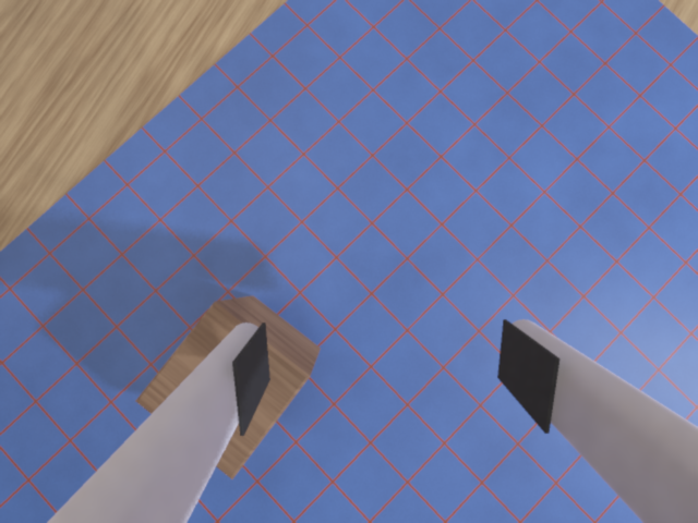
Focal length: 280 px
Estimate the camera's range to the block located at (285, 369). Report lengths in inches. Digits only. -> 4
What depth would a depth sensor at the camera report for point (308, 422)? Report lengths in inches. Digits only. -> 6
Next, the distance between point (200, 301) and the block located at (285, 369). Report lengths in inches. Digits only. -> 3
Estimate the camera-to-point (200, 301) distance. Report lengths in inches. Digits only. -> 6
